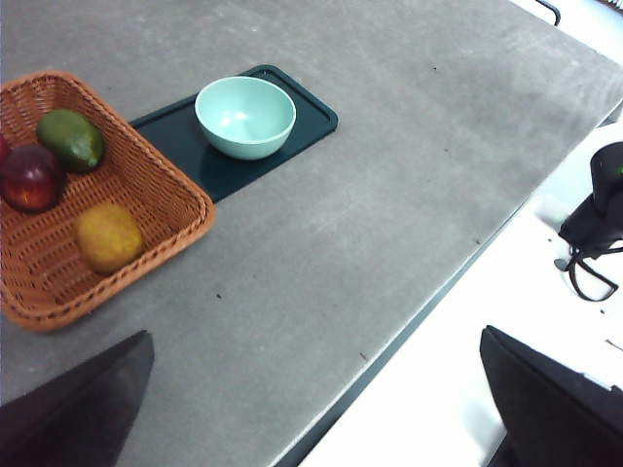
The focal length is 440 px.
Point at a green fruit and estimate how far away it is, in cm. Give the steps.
Location: (63, 130)
Opposite edges: (47, 114), (96, 164)
Span in the image = √((96 - 47)² + (164 - 114)²) = 70 px
Actual span ≈ 7.2 cm
Depth = focal length · actual span / span in the image = 440 · 7.2 / 70 = 45.3 cm
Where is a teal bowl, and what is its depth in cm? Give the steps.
Location: (245, 114)
Opposite edges: (197, 117), (295, 117)
Span in the image = 295 - 197 = 98 px
Actual span ≈ 12.2 cm
Depth = focal length · actual span / span in the image = 440 · 12.2 / 98 = 54.8 cm
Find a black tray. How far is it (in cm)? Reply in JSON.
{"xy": [171, 128], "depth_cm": 57.6}
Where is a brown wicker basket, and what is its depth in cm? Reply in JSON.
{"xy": [51, 289], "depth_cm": 41.8}
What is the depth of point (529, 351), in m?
0.104
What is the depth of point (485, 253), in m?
0.542
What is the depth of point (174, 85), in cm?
62.9
